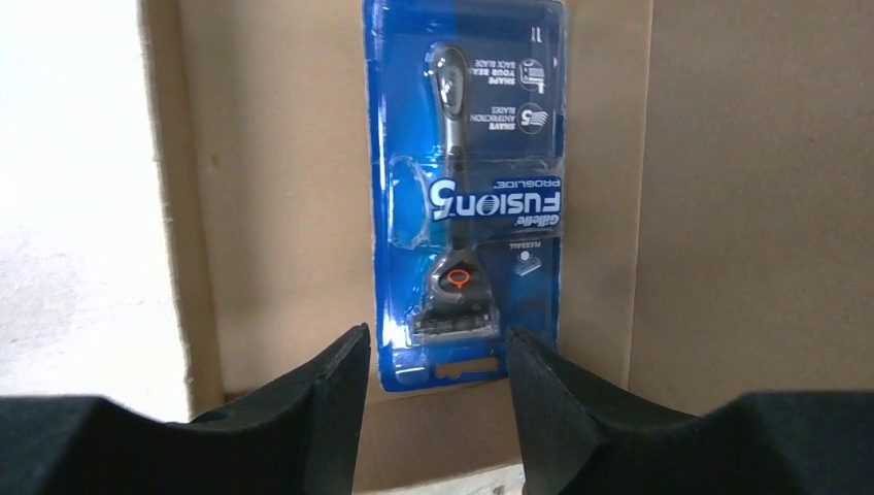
finger-to-blue razor package near 469,195 gap (m): 0.074
